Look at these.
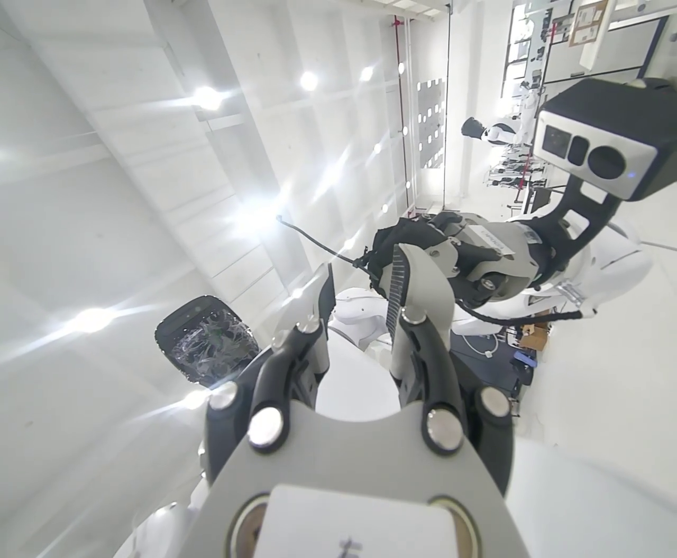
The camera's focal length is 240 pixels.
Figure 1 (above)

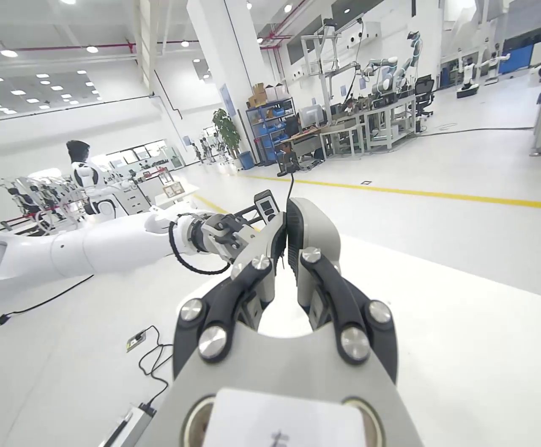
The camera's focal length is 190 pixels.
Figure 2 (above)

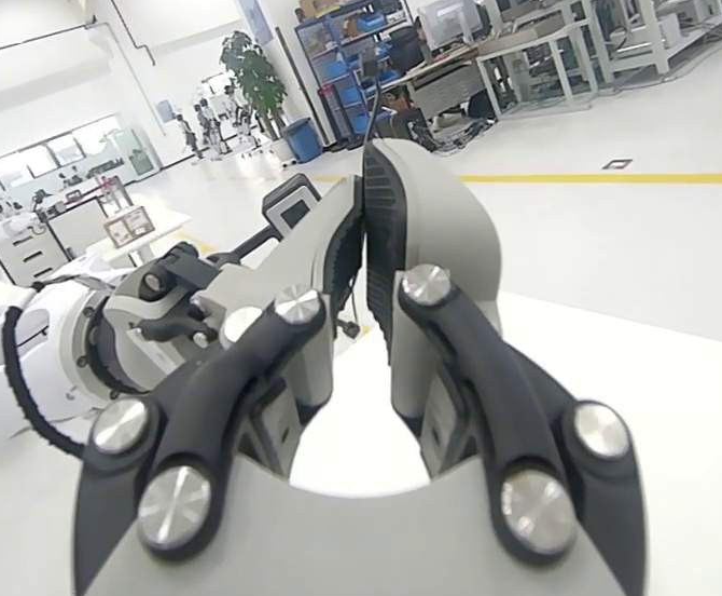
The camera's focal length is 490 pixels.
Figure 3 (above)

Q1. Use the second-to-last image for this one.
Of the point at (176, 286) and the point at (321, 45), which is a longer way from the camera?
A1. point at (321, 45)

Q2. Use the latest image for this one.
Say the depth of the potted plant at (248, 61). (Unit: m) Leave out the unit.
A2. 4.67

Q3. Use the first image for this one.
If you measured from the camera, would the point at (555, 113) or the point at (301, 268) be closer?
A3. point at (555, 113)

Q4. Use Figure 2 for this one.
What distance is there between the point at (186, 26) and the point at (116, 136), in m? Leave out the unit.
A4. 3.59

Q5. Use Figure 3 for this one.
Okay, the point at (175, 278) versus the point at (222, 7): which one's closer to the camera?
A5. point at (175, 278)

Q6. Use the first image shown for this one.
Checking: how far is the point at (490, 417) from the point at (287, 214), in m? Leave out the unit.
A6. 5.74

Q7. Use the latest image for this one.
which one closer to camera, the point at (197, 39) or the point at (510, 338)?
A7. point at (510, 338)

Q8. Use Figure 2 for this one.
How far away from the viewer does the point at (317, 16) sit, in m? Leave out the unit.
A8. 5.52

